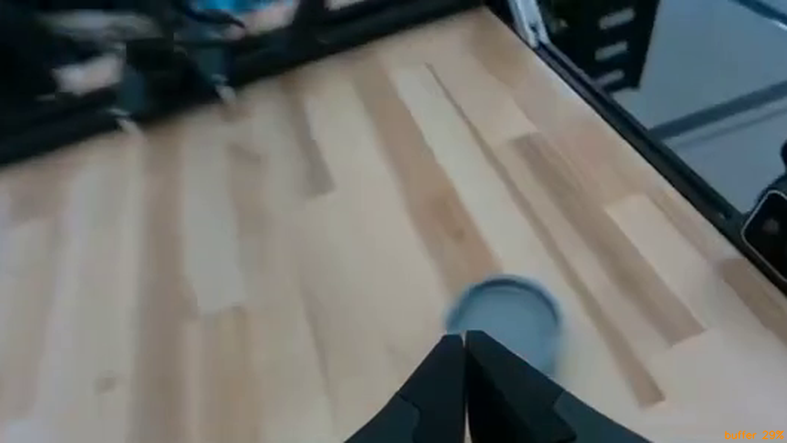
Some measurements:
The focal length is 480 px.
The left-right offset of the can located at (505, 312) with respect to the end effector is 4 cm right.
